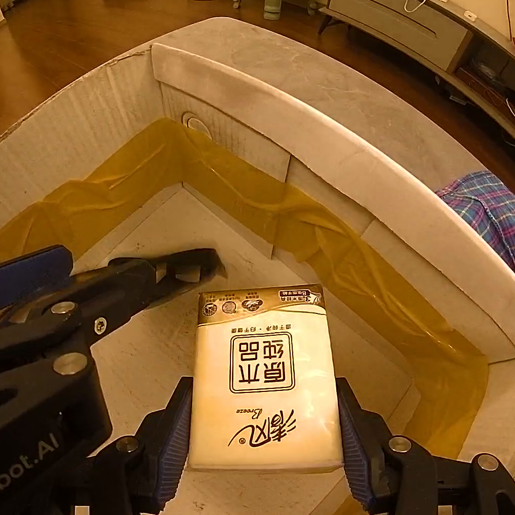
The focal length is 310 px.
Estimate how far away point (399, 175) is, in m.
0.09
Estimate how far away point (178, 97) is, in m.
0.13
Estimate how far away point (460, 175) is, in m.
0.25
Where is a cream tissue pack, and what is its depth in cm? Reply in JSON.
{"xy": [264, 386], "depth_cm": 10.5}
